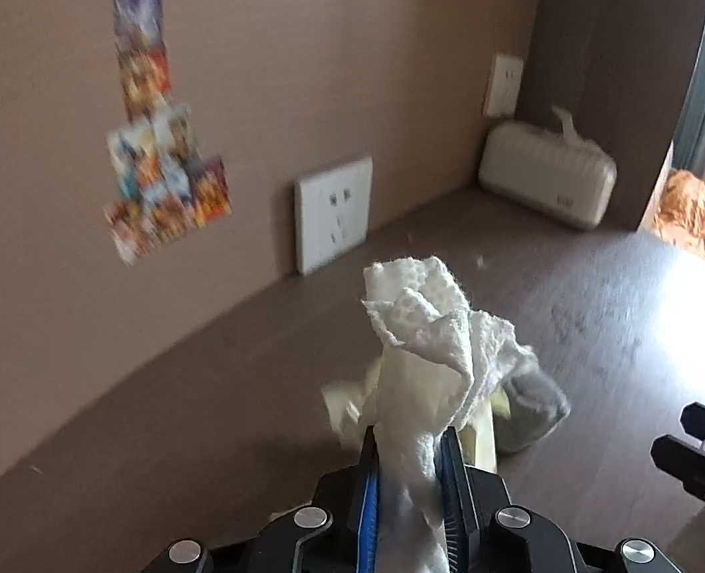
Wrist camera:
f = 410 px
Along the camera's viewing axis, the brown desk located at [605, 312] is 32.7 centimeters out.
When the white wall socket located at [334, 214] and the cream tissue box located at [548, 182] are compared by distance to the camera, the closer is the white wall socket.
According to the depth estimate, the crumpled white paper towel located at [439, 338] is 10.8 centimeters from the camera.
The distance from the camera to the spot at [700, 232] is 113.6 centimeters.
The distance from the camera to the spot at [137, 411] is 23.5 centimeters.
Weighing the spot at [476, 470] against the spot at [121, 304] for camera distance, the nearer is the spot at [476, 470].
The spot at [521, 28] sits 42.9 centimeters from the camera.
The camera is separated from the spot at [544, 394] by 20.6 centimeters.
